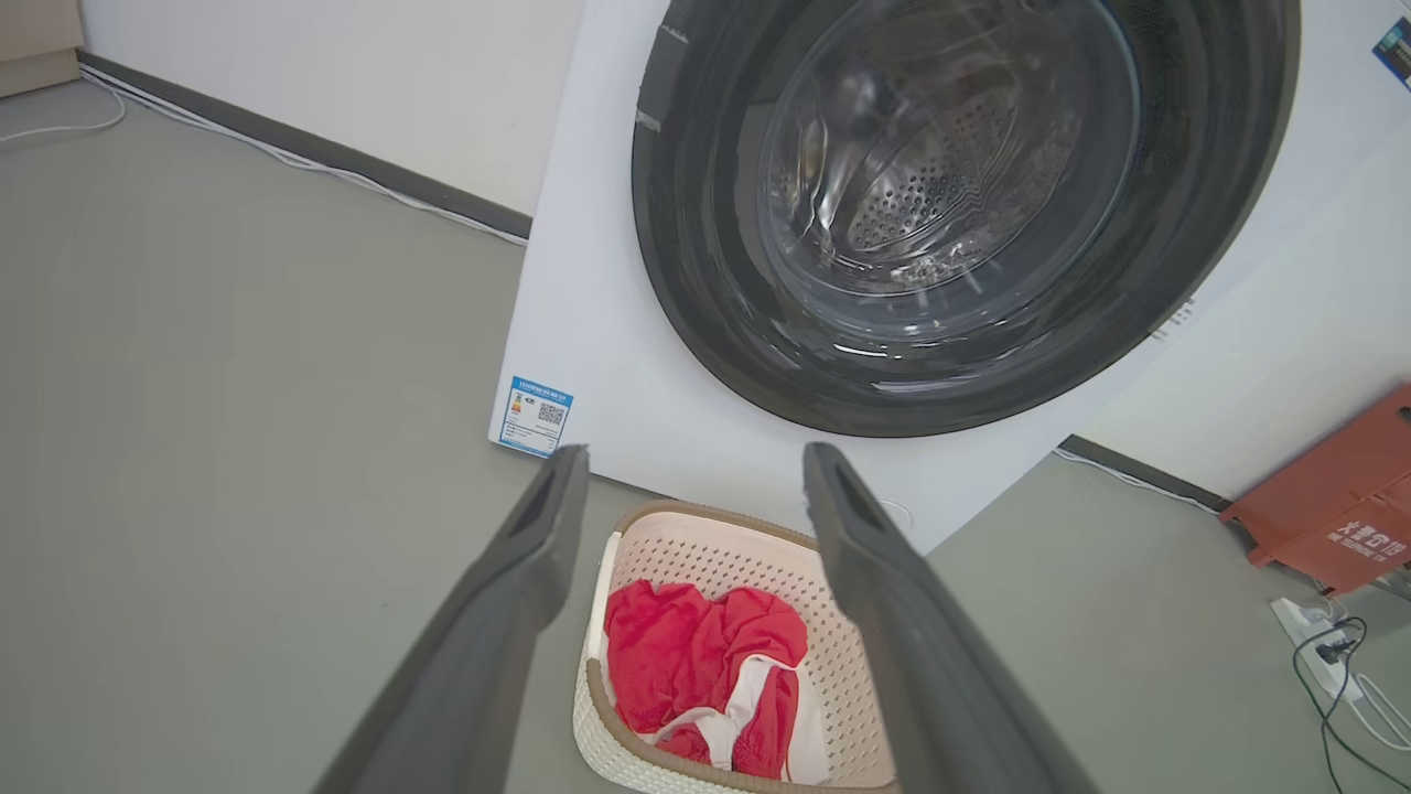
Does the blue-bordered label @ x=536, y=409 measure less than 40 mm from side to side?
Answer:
No.
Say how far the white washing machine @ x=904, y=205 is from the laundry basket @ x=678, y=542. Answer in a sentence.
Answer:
It comes to 421 mm.
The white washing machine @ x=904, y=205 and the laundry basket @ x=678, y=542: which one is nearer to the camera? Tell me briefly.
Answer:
The white washing machine, by the look of it.
